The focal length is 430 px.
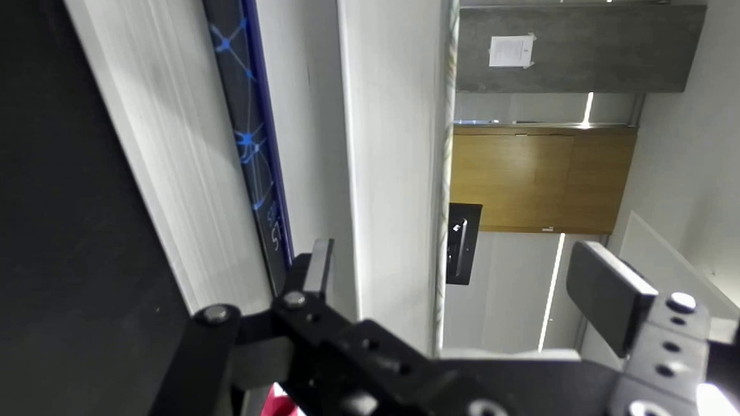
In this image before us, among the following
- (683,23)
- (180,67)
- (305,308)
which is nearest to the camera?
(305,308)

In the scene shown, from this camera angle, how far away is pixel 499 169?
3.960 m

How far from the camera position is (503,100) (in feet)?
12.432

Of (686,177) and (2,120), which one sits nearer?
(2,120)

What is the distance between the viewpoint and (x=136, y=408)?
0.571 ft

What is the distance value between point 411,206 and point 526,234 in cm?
456.4

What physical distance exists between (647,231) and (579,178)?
3.942 feet

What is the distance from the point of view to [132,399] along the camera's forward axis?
0.171 meters

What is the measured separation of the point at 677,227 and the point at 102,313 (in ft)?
12.135

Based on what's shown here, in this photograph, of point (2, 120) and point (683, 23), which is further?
point (683, 23)

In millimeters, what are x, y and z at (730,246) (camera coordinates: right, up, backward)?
(2107, -227, -2534)

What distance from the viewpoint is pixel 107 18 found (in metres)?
0.139

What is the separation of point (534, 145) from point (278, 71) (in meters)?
4.019

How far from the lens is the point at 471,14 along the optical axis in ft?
10.279

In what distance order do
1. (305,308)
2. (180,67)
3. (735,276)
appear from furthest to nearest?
(735,276), (180,67), (305,308)

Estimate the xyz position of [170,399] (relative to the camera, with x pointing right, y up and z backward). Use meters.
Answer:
(-0.037, -0.036, -0.080)

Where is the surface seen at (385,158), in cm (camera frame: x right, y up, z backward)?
(0.5, 1.8, -15.7)

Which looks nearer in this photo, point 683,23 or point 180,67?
point 180,67

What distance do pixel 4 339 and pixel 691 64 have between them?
12.992 feet

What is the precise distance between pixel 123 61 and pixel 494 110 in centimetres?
395.8

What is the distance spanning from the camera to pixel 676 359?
0.086m

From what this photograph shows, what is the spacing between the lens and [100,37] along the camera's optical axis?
0.141 meters

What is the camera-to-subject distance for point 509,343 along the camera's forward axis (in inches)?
197.40
